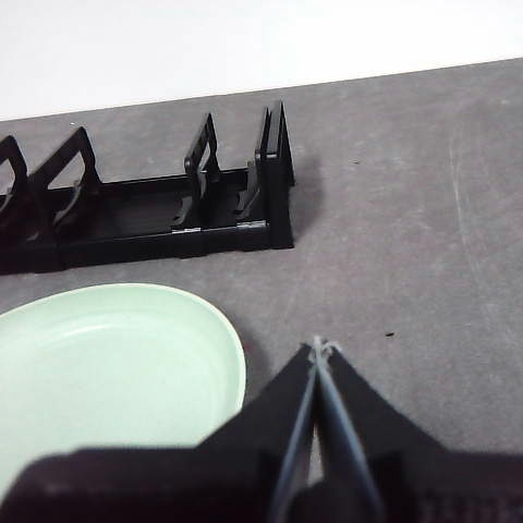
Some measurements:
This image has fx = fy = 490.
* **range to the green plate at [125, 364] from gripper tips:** 20 cm
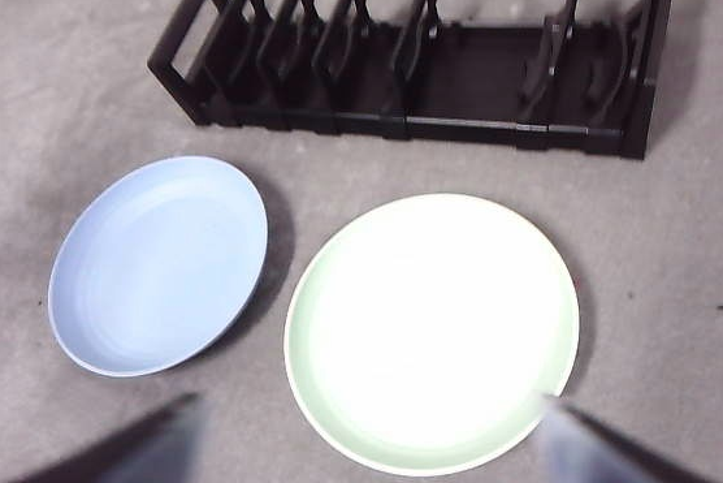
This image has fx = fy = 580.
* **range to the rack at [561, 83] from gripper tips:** 40 cm
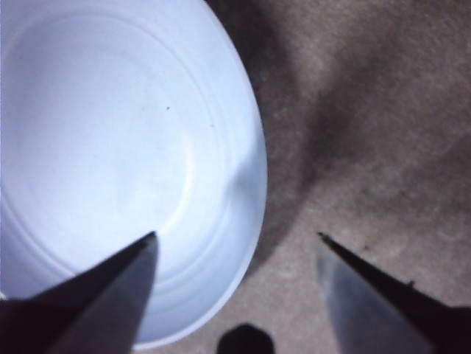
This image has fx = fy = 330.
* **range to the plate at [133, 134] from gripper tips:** 8 cm
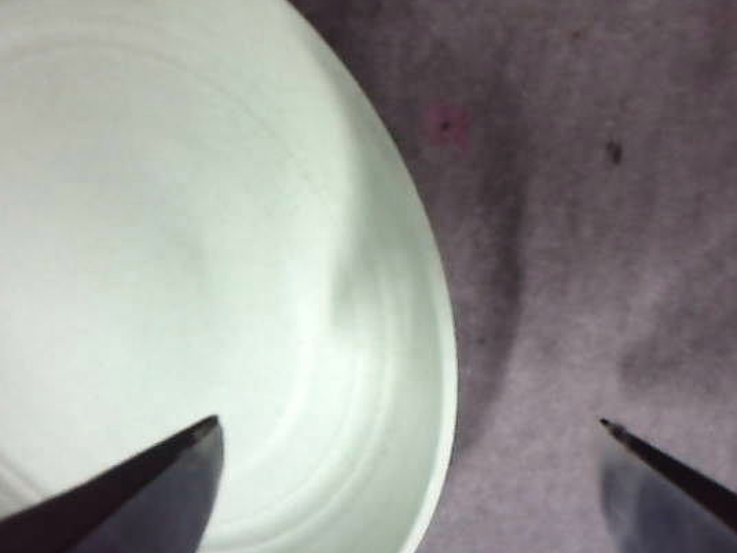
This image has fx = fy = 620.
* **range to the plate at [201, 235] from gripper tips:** 8 cm
